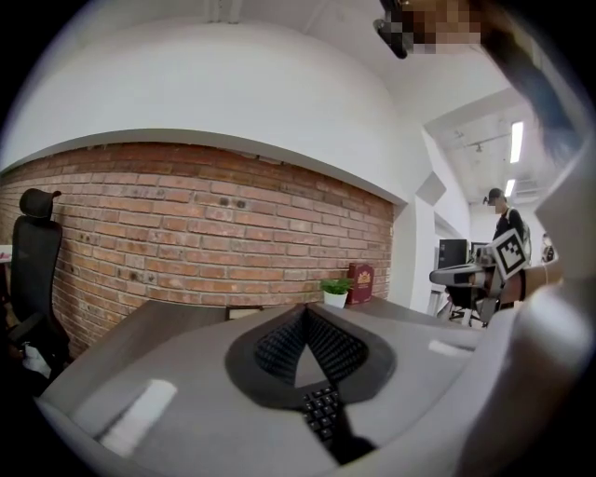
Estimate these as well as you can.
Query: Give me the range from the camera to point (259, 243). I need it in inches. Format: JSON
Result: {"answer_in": 23.1}
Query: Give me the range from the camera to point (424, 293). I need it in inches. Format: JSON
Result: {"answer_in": 33.6}
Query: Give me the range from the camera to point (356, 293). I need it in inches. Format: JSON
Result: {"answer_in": 27.0}
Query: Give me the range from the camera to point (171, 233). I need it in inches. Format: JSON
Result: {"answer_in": 17.5}
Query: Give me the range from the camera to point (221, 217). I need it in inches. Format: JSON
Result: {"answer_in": 20.8}
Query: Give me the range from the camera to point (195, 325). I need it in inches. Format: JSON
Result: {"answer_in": 13.6}
